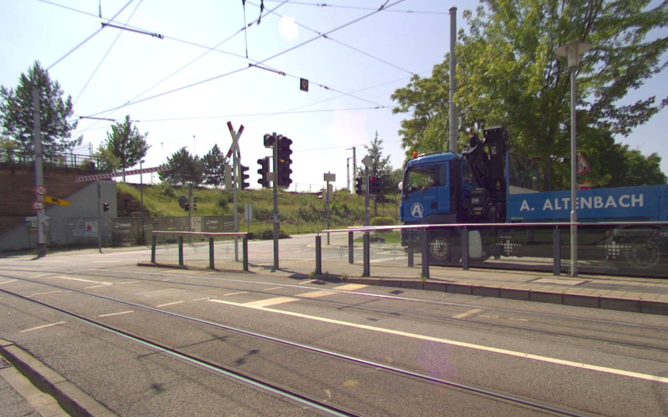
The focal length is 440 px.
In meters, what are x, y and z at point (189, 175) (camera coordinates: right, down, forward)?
(-22.55, -5.02, 69.81)

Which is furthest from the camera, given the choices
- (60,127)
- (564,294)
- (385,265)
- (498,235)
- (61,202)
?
(60,127)

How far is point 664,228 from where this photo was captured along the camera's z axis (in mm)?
9299

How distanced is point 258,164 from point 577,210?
809 centimetres

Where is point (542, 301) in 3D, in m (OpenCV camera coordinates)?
(3.27, 1.42, 6.89)

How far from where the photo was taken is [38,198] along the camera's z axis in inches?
1063

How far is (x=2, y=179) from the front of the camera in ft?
97.4

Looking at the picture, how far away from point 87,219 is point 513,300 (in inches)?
1337

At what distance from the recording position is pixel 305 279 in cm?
1054

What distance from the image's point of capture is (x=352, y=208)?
69.8 meters

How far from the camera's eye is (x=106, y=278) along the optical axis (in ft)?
40.8

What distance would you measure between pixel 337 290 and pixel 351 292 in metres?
0.36

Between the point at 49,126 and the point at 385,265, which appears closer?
the point at 385,265

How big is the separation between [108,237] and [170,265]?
23.2 meters

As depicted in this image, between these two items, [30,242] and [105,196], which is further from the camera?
[105,196]

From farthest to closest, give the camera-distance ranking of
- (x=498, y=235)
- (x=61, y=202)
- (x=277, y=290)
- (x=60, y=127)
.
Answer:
(x=60, y=127) > (x=61, y=202) > (x=498, y=235) > (x=277, y=290)

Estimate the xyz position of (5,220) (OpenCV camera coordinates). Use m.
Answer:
(-21.78, 0.79, 29.66)

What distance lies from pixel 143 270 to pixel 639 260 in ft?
44.8

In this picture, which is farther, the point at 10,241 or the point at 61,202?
the point at 10,241

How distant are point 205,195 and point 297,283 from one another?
50409 millimetres

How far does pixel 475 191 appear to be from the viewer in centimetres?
1131

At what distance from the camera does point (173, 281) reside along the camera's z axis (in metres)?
11.6

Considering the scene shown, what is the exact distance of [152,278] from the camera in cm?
1220
